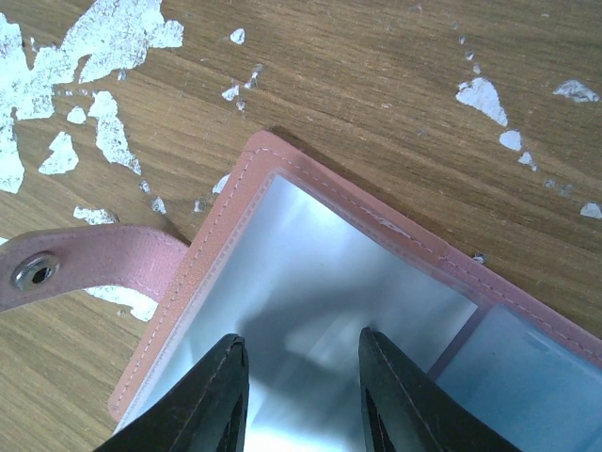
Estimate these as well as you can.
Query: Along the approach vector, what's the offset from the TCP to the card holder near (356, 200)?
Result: About 0.02 meters.
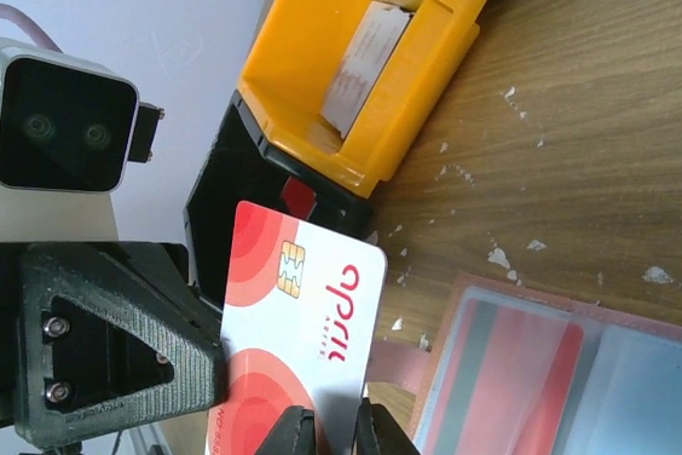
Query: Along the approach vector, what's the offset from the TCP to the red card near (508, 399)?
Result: About 0.07 meters.
